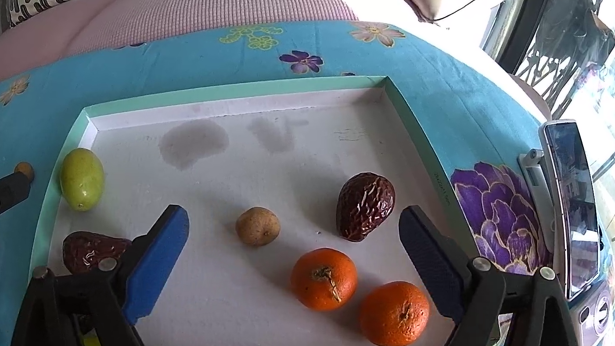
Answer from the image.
Q: Trading the positions of the mango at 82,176 and the brown fruit at 367,196, which of them, the brown fruit at 367,196 or the mango, moves to the right?
A: the mango
Q: Viewing this photo upside down, on which side of the brown fruit at 367,196 does the mango appear: left or right?
A: right
